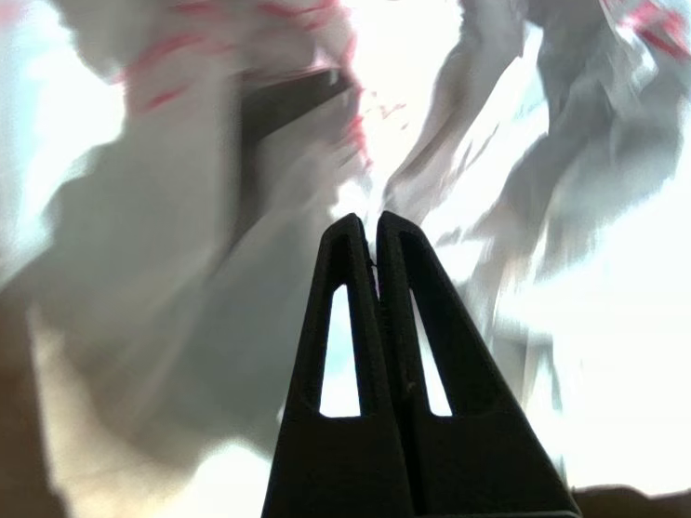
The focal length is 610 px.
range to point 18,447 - 521 millimetres
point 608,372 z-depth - 539 millimetres
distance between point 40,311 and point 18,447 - 141 millimetres
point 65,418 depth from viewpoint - 514 millimetres
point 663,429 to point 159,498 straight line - 470 millimetres
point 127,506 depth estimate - 552 millimetres
